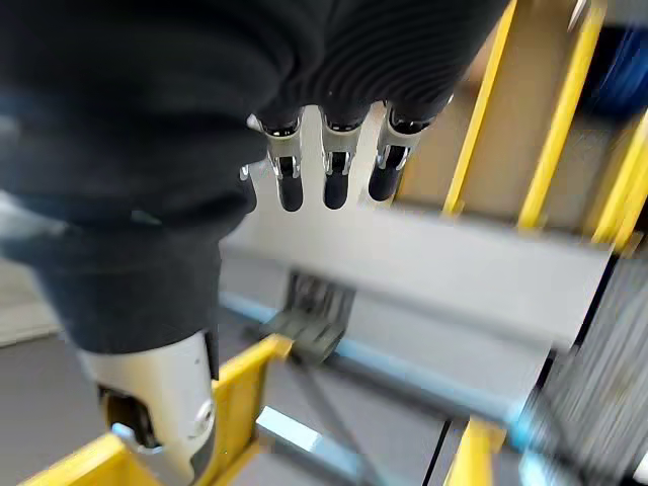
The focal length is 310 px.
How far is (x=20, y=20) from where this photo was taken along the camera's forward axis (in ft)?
0.10

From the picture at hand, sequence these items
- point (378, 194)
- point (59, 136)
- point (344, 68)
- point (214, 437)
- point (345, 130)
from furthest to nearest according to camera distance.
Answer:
point (378, 194) → point (345, 130) → point (214, 437) → point (344, 68) → point (59, 136)

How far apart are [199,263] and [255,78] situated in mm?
32

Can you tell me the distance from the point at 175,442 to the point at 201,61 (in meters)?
0.07

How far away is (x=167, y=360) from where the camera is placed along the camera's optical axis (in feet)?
0.18

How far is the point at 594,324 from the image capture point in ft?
5.22

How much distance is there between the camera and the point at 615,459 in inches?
46.01

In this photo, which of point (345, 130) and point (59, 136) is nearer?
point (59, 136)

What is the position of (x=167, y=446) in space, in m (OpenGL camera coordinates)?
(-0.031, -0.040, -0.065)

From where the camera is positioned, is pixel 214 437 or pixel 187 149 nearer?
pixel 187 149

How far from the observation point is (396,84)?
0.216 ft

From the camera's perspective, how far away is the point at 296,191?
0.17m

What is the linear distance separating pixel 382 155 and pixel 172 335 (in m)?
0.13

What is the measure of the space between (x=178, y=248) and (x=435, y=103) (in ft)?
0.23

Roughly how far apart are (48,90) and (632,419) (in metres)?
1.81

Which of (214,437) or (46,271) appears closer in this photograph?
(46,271)

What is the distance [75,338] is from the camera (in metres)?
0.05

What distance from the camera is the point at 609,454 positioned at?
48.04 inches

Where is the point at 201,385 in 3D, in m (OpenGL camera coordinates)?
(-0.023, -0.026, -0.062)

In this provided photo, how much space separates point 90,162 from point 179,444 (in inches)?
2.38

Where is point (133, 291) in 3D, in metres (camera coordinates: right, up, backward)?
(-0.029, -0.006, -0.049)

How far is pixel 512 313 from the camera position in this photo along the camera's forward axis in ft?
5.84

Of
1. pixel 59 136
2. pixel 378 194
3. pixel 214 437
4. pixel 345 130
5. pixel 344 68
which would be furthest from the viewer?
pixel 378 194
